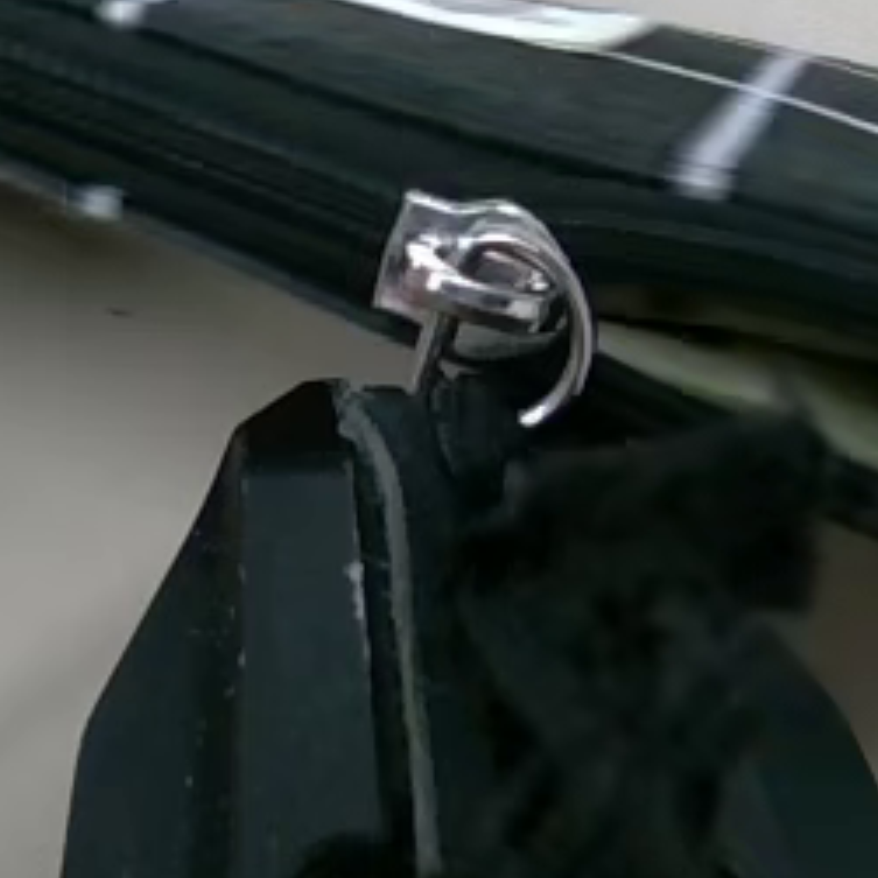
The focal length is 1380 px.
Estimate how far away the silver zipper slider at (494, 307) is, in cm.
8.6
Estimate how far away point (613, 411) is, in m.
0.087
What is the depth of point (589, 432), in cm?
8.6
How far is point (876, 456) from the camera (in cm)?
8.3
